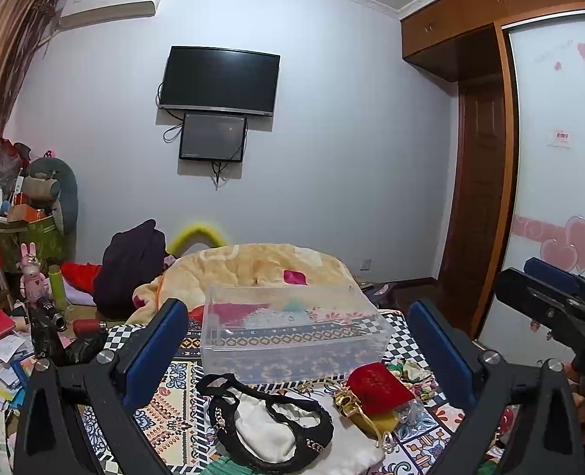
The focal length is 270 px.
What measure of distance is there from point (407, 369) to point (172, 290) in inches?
27.64

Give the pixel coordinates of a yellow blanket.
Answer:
(252, 270)

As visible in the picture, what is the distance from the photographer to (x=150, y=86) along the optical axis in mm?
1315

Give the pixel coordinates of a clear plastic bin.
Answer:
[295, 331]

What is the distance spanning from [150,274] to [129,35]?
65.19 inches

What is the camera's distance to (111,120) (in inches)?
50.86

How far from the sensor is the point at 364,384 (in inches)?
9.89

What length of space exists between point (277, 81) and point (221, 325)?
5.102 feet

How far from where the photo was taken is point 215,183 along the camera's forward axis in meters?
1.611

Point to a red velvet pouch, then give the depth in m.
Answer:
[379,389], 0.245 m

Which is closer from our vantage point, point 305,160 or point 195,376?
point 195,376

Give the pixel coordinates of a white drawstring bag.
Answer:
(342,460)

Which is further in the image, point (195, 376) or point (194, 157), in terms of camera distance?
point (194, 157)

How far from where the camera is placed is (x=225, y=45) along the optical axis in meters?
1.379

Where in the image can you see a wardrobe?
[566, 154]

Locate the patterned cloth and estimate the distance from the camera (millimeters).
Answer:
(170, 412), 238 millimeters

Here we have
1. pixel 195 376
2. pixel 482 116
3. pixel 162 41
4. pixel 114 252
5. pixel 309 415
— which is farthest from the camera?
pixel 482 116

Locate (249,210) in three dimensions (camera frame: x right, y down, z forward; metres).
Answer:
(-0.280, -0.176, 1.719)

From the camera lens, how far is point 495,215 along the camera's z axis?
1.643 meters

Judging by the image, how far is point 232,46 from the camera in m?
1.392

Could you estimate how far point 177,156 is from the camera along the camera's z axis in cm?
149.8

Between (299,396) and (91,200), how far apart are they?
1775 mm

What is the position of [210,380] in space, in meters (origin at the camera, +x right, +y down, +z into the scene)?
(-0.093, 0.162, 0.259)
